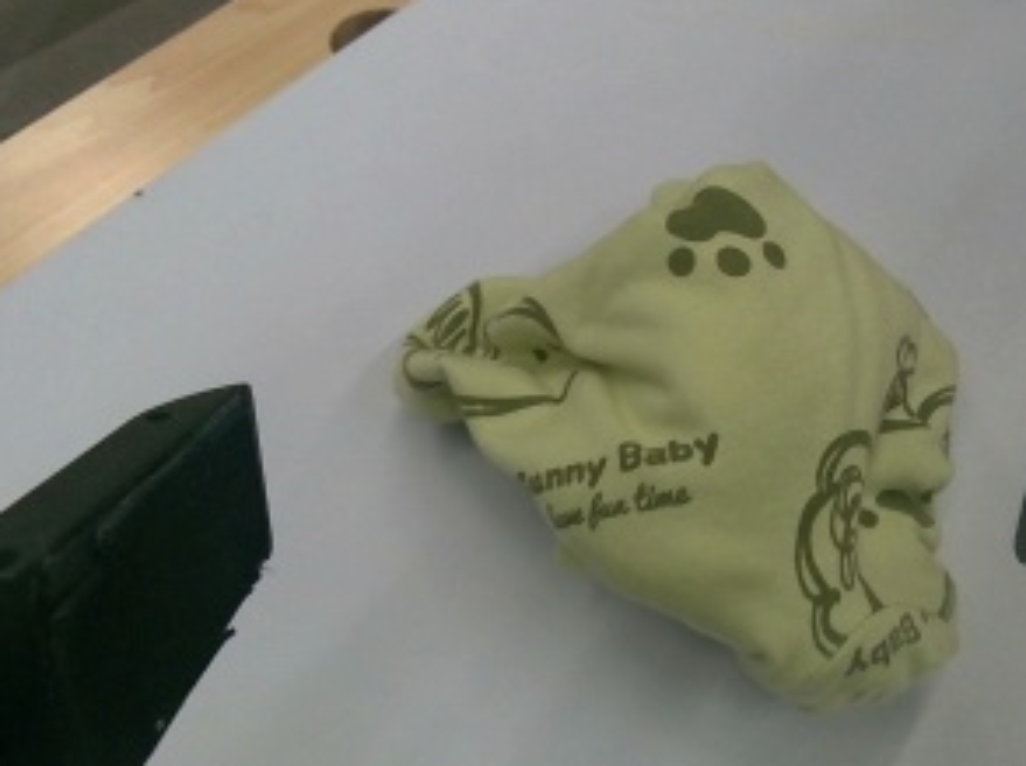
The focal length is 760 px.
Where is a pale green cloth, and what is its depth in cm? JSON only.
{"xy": [698, 383], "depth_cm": 16.0}
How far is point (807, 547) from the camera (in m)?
0.16
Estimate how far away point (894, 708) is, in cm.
20.7
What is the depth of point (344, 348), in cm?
26.6
